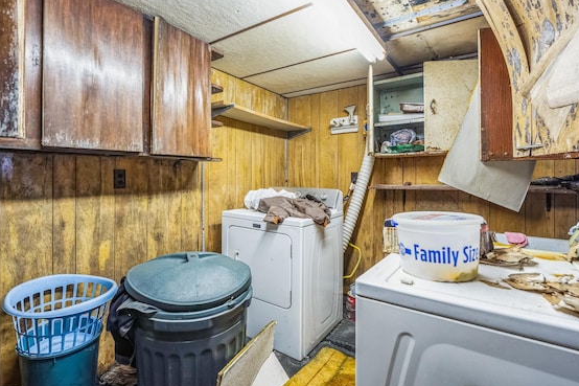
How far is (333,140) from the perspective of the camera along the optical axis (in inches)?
118

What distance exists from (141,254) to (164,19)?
1523 mm

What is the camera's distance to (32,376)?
129cm

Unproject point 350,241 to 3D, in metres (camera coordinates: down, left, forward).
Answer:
(0.48, -0.61, 2.90)

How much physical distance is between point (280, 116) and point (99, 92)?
80.9 inches

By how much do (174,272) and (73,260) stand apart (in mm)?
720

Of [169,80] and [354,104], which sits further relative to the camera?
[354,104]

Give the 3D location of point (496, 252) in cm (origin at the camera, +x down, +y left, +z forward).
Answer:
(23, -81, 115)

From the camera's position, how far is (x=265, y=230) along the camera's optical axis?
2.15 m

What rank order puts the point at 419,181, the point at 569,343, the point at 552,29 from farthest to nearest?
the point at 419,181 > the point at 552,29 > the point at 569,343

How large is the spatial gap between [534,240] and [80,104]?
2.27 m

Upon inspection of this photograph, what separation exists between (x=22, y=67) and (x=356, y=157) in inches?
97.5

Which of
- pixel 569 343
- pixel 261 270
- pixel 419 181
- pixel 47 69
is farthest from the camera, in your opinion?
pixel 419 181

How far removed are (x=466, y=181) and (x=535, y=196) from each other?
0.73 metres

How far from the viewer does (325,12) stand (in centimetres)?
163

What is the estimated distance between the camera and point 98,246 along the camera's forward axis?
1.75 meters

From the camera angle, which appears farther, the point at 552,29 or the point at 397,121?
the point at 397,121

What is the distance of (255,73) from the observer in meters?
2.56

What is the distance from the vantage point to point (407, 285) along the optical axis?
865mm

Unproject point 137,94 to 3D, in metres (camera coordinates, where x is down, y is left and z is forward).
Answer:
(-0.54, 0.84, 1.54)

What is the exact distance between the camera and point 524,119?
122cm

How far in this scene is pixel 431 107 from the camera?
7.16ft

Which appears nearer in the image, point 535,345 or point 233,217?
point 535,345
